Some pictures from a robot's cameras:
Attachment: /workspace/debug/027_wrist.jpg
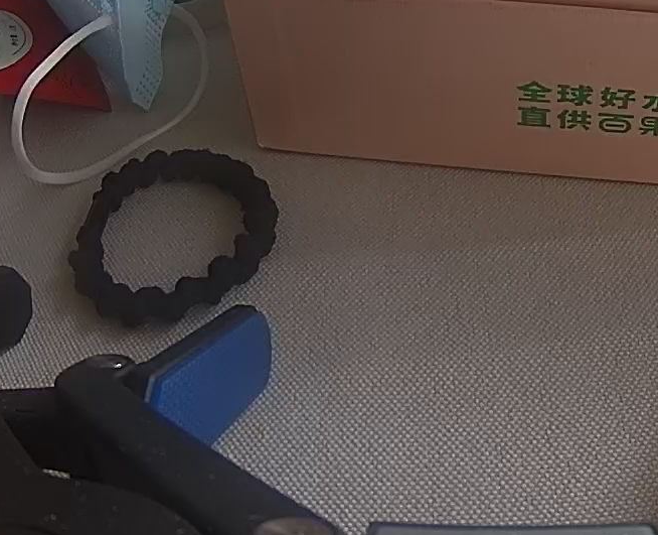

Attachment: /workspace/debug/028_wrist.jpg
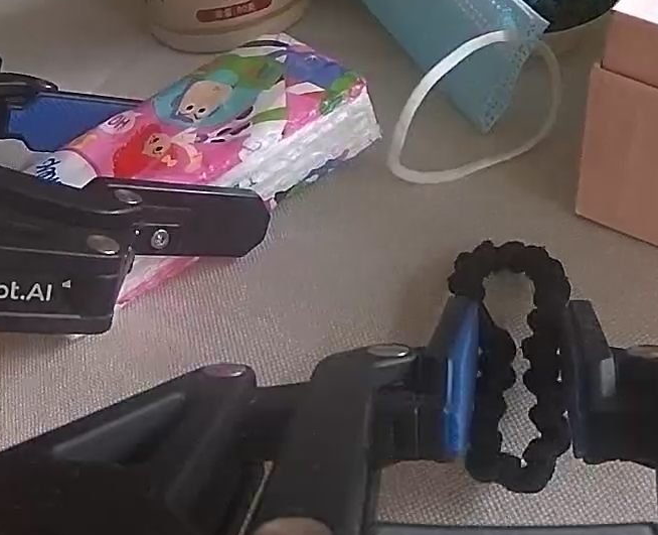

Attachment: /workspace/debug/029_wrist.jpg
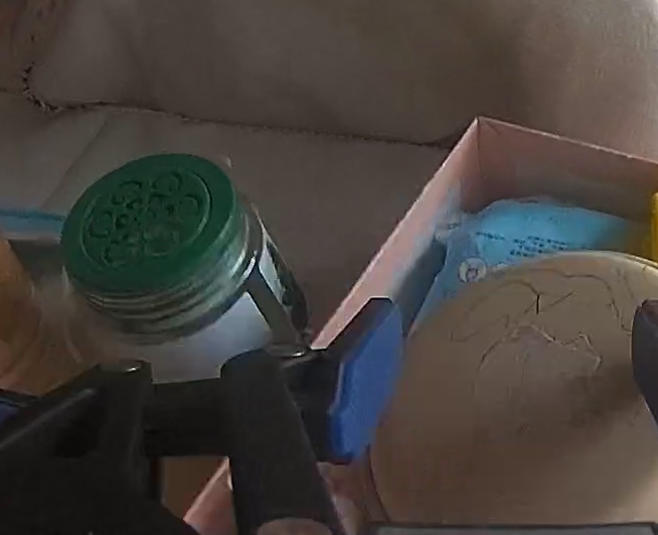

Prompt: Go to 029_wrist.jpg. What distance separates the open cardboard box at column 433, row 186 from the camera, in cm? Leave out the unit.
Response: 25.6

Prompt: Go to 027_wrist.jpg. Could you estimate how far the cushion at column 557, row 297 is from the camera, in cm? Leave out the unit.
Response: 16.0

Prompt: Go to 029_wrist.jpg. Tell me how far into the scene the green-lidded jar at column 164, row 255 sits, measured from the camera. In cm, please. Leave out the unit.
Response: 23.5

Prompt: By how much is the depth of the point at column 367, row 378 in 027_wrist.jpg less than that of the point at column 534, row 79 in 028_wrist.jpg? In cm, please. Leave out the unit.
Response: 9.5

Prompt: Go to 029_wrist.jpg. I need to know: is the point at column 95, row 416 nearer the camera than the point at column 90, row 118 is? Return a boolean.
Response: true

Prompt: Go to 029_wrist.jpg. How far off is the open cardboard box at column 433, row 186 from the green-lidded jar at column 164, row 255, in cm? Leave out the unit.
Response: 9.5

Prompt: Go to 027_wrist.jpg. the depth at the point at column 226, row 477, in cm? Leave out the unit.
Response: 7.3

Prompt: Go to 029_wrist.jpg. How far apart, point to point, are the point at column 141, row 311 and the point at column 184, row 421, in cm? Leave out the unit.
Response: 15.1

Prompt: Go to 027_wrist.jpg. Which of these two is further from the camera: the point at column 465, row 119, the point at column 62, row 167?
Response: point at column 62, row 167

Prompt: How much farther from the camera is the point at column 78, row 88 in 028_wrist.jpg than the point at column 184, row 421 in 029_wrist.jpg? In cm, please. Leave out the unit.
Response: 19.6

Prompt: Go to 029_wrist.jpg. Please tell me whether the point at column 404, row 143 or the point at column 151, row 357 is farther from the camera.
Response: point at column 404, row 143

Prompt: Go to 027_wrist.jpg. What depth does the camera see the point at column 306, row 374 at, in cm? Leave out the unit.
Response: 15.9

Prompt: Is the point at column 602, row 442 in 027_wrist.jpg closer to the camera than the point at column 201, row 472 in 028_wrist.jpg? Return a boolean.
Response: false

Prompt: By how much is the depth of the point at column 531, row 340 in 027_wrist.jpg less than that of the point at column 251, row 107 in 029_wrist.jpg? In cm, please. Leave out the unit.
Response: 22.8

